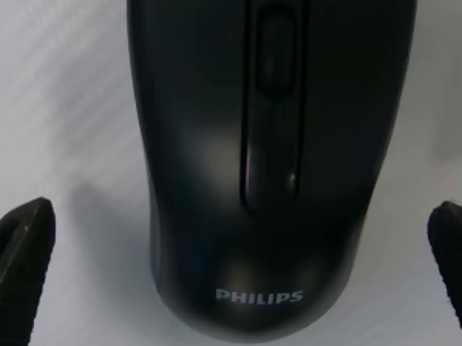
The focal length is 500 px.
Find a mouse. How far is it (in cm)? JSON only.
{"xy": [269, 37], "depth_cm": 9.6}
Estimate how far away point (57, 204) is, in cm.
14.4
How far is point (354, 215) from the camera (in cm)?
11.1
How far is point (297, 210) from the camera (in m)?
0.106
